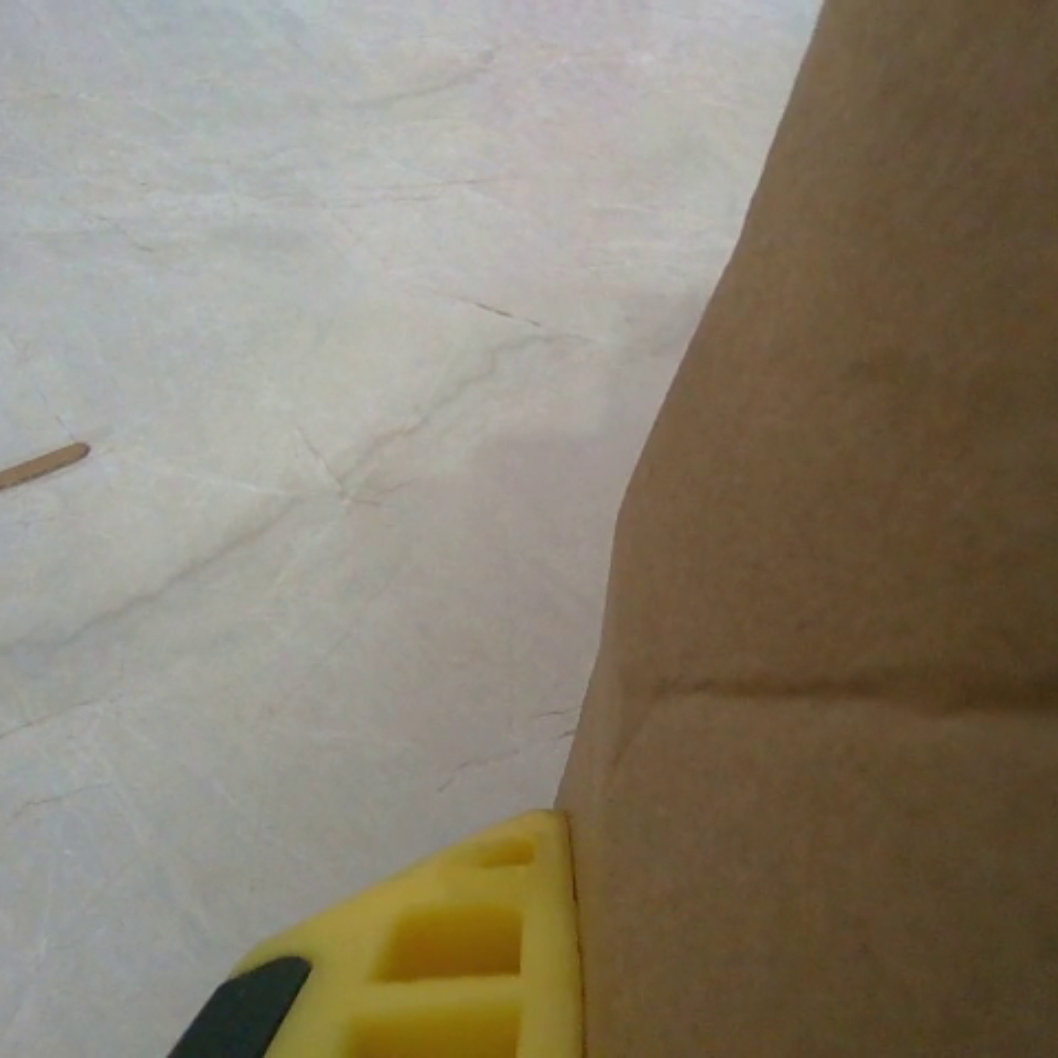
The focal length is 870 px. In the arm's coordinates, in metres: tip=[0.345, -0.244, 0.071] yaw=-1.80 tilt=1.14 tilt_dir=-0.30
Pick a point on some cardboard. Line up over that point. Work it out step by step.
Cardboard: pixel (940, 772)
Going straight down, the gripper lands at: (603, 859)
Gap right in the image: about 0.013 m
Gap up in the image: about -0.009 m (as if seen from straight overhead; perspective puts the point's pixel above the landing spot)
Image right, in the arm's axes = (cos(yaw), sin(yaw)) = (cos(-1.80), sin(-1.80)) = (-0.227, -0.974)
Image up, in the arm's axes = (-sin(yaw), cos(yaw)) = (0.974, -0.227)
Move = gap right * image right + gap up * image up = 0.013 * (-0.227, -0.974) + (-0.009) * (0.974, -0.227) = (-0.012, -0.011) m
Goal = tip + move = (0.345, -0.244) + (-0.012, -0.011) = (0.333, -0.255) m
Distance to move = sqrt((-0.012)^2 + (-0.011)^2) = 0.016 m
Already lined up (within 0.02 m)? 0.016 < 0.02, so yes
